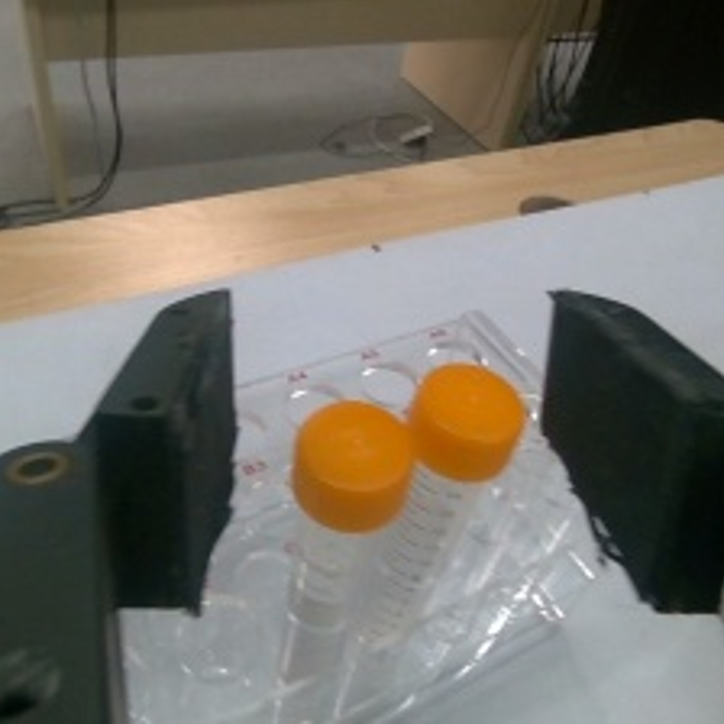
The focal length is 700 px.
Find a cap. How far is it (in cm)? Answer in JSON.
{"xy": [357, 457], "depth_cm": 11.6}
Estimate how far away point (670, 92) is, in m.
1.282
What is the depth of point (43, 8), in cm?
127.6
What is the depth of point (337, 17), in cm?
153.6
